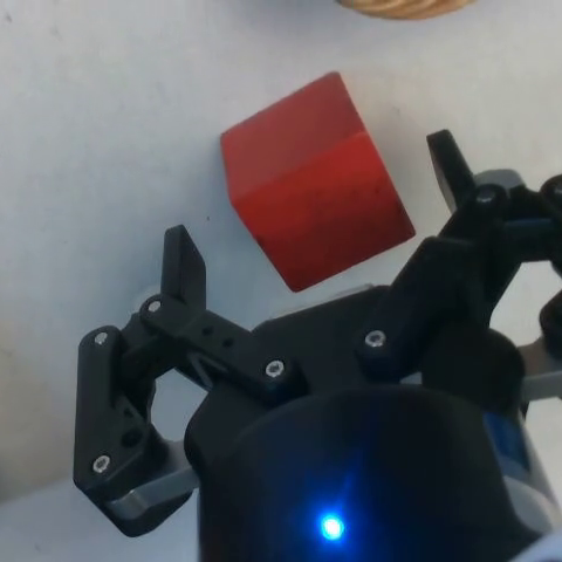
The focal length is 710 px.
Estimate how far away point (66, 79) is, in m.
0.26
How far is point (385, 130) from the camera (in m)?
0.28
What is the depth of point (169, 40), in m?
0.25
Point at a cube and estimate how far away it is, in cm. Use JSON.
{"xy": [314, 180], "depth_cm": 23.2}
